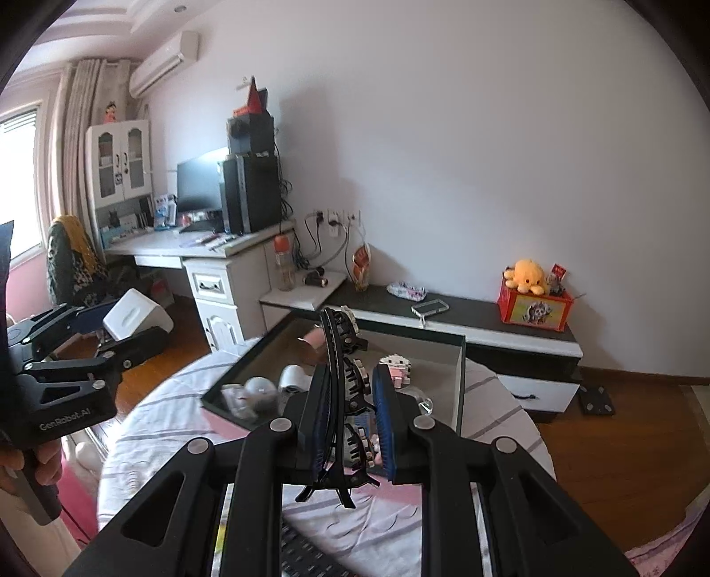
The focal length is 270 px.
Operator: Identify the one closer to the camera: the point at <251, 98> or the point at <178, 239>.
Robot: The point at <251, 98>
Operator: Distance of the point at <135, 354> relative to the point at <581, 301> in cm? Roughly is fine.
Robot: 159cm
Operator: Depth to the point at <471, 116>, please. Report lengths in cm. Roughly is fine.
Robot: 89cm
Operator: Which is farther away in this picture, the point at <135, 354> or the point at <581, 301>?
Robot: The point at <581, 301>
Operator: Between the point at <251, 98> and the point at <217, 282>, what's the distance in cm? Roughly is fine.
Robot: 86cm
